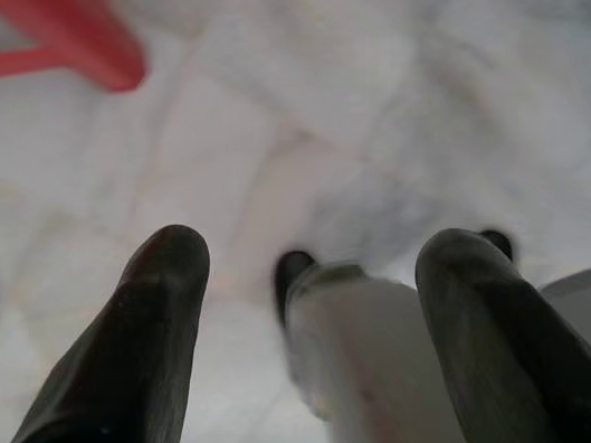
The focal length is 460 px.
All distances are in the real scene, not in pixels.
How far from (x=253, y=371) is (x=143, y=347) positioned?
2.012ft

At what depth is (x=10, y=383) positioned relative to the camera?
62.1 cm

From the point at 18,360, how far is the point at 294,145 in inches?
19.27

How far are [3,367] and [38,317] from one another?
0.289 ft

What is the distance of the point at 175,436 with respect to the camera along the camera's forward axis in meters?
0.077

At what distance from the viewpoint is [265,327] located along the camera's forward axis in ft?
2.100

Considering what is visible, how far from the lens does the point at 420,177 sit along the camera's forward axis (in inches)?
25.67

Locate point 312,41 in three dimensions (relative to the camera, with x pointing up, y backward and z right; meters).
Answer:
(0.246, -0.628, 0.023)

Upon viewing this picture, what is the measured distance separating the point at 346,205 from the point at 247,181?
0.469ft

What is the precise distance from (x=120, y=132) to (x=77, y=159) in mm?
69

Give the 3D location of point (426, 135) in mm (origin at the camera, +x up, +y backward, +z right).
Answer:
(121, -651, 185)

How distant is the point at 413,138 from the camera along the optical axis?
2.130 feet

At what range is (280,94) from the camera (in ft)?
2.060

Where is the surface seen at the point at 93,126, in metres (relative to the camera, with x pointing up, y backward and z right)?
(0.128, -0.609, -0.274)

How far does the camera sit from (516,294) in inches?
2.87

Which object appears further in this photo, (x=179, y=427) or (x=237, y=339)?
(x=237, y=339)

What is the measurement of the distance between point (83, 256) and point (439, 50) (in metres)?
0.575

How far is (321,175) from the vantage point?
25.14 inches

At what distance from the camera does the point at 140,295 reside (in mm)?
70

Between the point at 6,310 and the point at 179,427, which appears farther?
the point at 6,310
